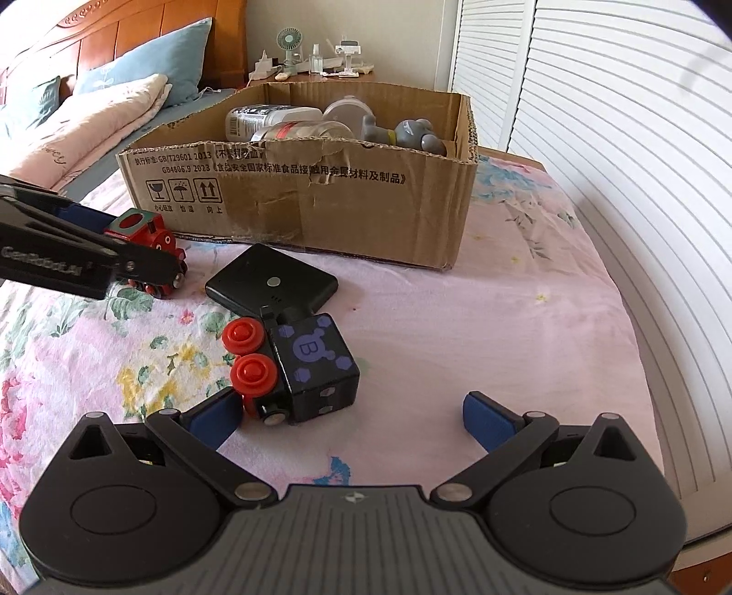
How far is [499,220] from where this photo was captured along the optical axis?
0.26 metres

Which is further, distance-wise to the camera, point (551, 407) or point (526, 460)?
point (551, 407)

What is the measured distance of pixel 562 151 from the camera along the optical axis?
0.44 metres

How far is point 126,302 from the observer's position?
191 mm

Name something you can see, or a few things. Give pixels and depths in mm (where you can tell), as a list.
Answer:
- bed (525,284): 204 mm
- orange-brown headboard (137,36)

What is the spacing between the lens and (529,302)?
19.2 centimetres

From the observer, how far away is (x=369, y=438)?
140 mm

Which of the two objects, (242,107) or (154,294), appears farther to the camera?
(242,107)

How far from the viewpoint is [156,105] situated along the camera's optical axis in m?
0.81

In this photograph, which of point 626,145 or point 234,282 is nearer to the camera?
point 234,282

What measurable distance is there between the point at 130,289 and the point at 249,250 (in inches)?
3.58

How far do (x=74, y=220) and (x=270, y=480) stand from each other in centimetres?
18.3

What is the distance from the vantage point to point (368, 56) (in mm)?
1125

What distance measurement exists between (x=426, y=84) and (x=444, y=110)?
3.875 ft

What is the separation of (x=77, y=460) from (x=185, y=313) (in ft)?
0.48

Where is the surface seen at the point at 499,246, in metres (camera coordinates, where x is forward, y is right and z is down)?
(0.231, 0.106, -0.049)

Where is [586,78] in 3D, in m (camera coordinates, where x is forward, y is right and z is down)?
(0.330, 0.348, -0.354)

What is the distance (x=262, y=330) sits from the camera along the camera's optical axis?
14.4cm
